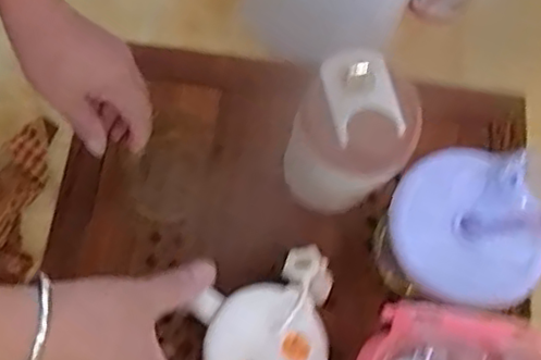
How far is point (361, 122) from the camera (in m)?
0.459
